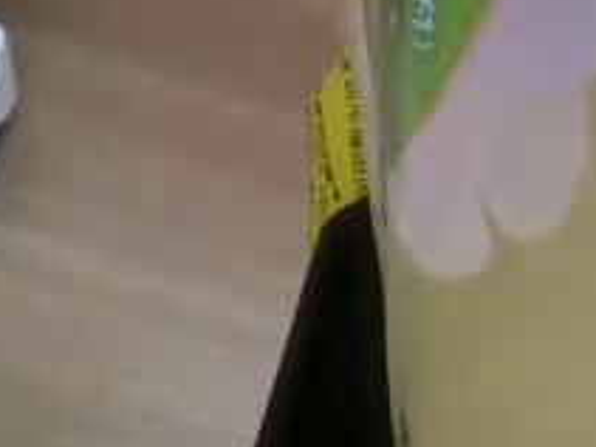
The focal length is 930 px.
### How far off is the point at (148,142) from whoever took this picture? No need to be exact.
It's 23 inches away.

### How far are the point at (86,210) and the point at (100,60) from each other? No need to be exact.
4 inches or so.

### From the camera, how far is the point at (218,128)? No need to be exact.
The depth is 23 inches.

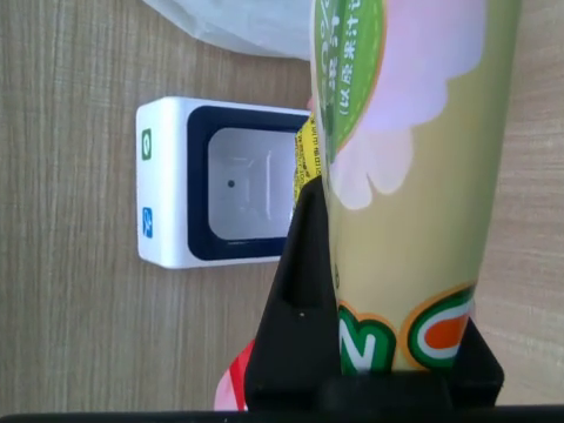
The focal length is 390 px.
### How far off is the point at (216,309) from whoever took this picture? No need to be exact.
It's 11 inches away.

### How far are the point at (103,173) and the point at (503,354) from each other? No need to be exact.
15 inches or so.

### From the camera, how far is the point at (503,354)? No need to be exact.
The depth is 14 inches.

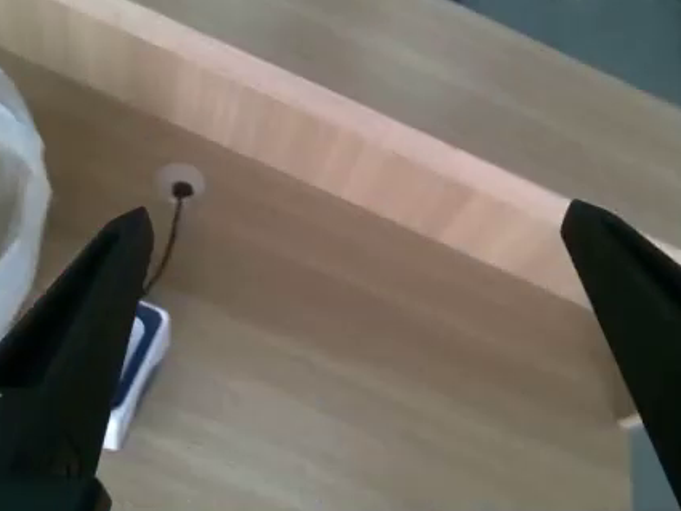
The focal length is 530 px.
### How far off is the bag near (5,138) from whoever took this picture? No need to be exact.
It's 18 inches away.

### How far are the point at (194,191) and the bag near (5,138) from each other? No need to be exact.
8 inches or so.

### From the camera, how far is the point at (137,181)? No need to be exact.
The depth is 23 inches.

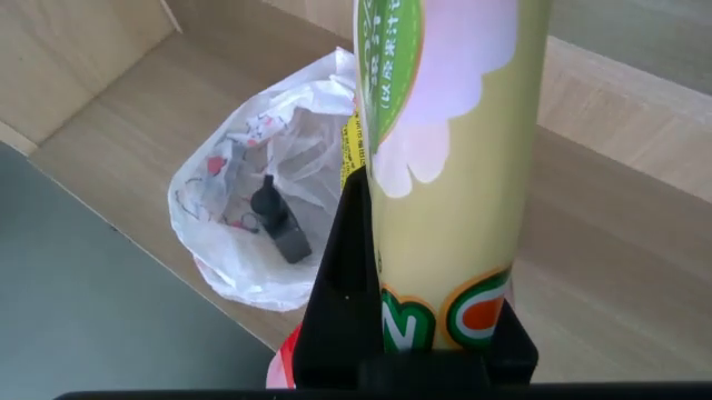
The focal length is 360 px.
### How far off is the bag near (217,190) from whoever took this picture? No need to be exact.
It's 19 inches away.

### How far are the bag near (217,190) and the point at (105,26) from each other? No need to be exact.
14 inches or so.

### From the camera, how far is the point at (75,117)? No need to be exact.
The depth is 23 inches.

